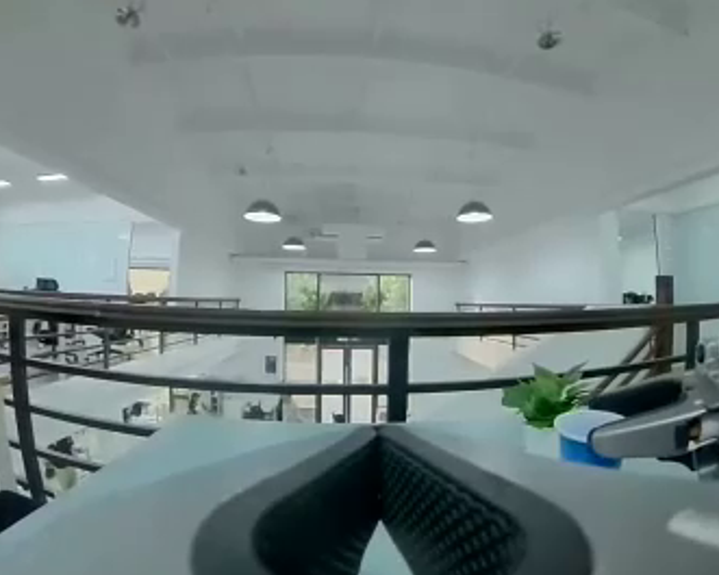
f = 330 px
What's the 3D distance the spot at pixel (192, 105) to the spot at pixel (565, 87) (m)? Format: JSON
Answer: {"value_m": 4.82}
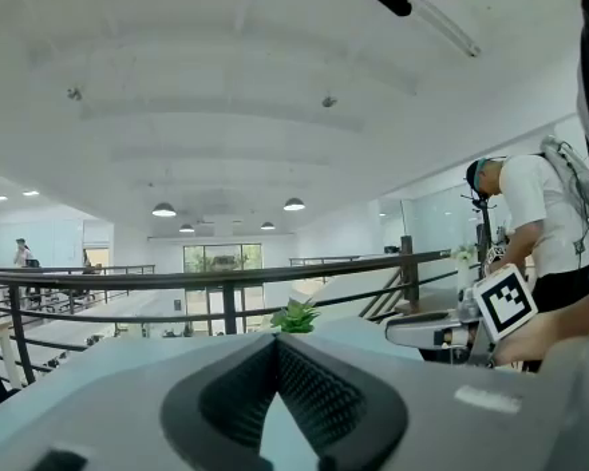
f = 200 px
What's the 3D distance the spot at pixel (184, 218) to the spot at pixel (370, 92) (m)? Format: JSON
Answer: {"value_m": 5.85}
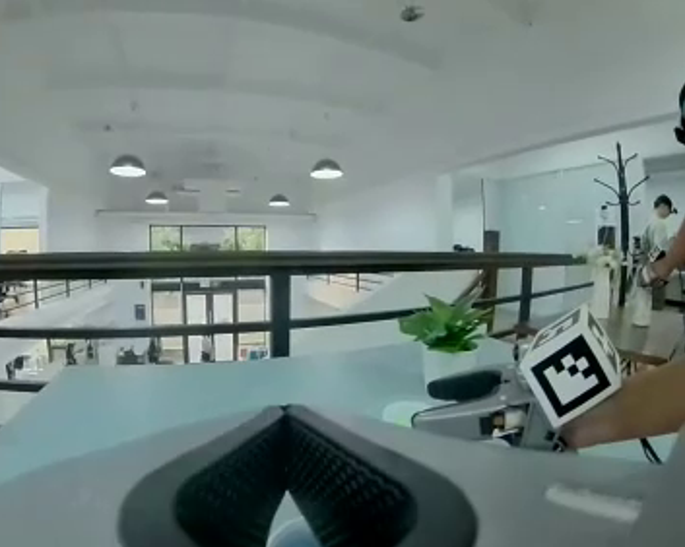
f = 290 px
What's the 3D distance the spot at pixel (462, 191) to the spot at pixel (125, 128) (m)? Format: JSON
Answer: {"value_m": 6.25}
